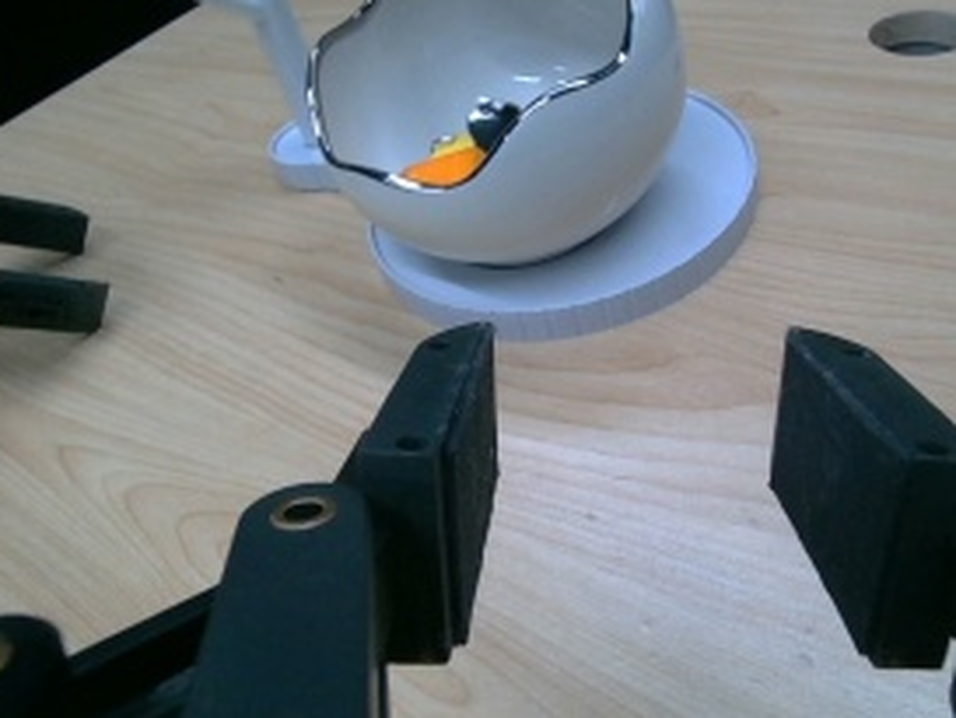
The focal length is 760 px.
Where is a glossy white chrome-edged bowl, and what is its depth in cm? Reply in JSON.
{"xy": [509, 47], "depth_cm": 31.9}
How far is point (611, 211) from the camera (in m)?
0.261
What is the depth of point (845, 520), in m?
0.085
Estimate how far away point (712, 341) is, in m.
0.268
